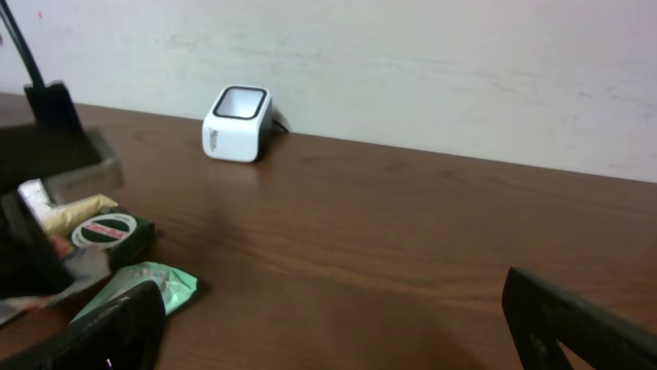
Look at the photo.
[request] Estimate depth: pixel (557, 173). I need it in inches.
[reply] 21.7 in
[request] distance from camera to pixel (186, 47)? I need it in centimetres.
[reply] 59.4 cm
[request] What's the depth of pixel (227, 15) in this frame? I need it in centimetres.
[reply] 55.4 cm
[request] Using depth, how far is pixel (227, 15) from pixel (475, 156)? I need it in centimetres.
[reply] 48.8 cm
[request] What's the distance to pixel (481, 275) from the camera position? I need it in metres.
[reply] 0.340 m
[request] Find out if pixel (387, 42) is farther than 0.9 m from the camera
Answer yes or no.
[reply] No
